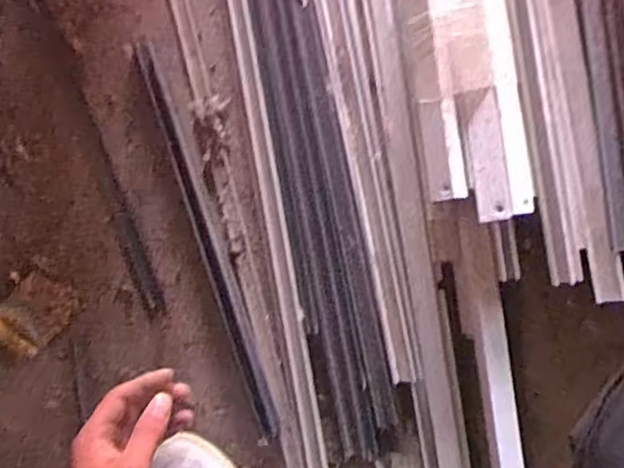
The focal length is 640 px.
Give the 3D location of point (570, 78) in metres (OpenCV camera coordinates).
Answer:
(0.261, -0.157, 0.645)

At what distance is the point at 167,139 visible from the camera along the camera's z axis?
2.428ft

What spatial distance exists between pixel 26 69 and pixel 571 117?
60.9 centimetres

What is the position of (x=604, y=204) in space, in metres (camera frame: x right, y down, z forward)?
(0.292, -0.030, 0.640)

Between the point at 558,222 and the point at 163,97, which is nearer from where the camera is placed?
the point at 558,222

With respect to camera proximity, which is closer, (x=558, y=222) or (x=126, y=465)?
(x=126, y=465)

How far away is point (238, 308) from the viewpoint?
0.747 meters

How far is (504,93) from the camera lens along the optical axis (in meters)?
0.624

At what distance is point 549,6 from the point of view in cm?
64.8

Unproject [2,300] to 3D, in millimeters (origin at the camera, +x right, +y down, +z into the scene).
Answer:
(-357, 77, 751)

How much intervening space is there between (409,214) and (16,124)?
469 mm

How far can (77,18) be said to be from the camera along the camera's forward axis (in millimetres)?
754

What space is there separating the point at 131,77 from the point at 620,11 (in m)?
0.527

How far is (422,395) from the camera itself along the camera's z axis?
71.3 cm

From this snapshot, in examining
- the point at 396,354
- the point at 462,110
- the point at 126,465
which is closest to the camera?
the point at 126,465

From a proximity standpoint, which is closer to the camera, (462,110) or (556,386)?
(462,110)

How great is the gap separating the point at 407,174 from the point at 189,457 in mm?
394

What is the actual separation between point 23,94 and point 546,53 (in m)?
0.584

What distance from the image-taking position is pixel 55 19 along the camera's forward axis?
755mm

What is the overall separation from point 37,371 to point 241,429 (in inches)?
9.73

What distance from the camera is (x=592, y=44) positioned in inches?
24.69

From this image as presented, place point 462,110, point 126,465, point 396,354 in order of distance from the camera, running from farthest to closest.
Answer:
1. point 396,354
2. point 462,110
3. point 126,465

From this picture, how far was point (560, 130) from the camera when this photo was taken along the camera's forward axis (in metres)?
0.642
